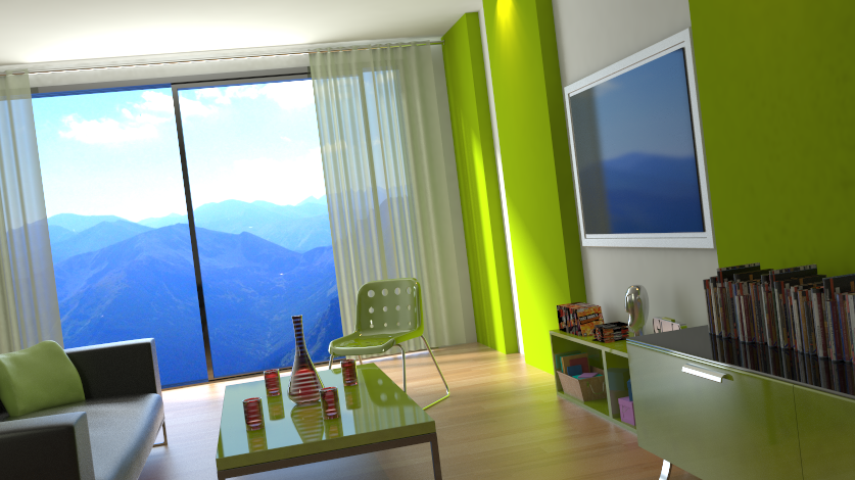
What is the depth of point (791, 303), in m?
2.837
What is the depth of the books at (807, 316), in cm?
274.1
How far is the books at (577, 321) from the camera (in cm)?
506.7
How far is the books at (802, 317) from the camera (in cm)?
280.9
